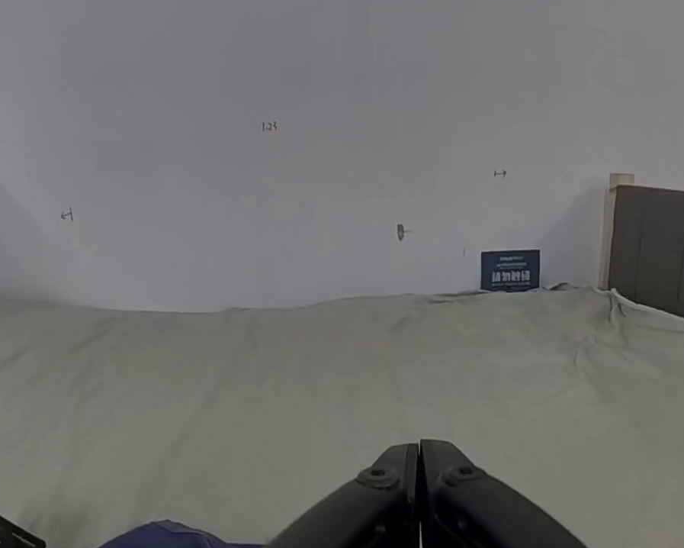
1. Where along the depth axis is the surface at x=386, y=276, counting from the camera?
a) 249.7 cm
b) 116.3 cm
b
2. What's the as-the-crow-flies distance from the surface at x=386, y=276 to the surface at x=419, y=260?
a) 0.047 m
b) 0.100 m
b
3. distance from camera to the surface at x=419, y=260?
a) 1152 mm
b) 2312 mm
a
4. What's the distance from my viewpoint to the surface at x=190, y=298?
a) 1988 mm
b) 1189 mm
b
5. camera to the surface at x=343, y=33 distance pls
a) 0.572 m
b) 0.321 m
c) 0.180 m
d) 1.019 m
d
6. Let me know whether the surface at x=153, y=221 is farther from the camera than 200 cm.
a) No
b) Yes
a
